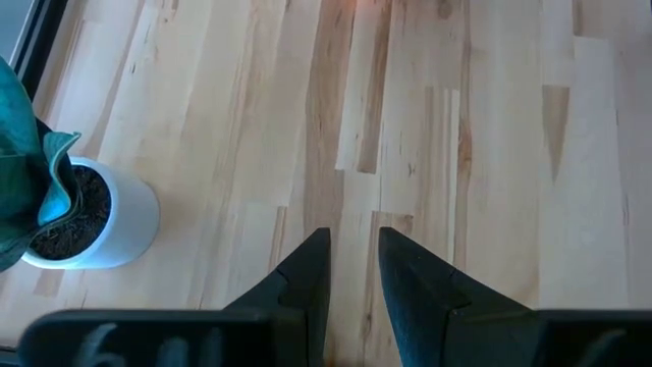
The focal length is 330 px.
Question: If the hand keeps moving straight where it points, how far until the fingertips are level with the plant pot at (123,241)?
A) 8.4 centimeters B) 16.8 centimeters
Answer: B

Question: sideways move needed to align with the plant pot?
A) left by 19.8 centimeters B) right by 19.8 centimeters
Answer: A

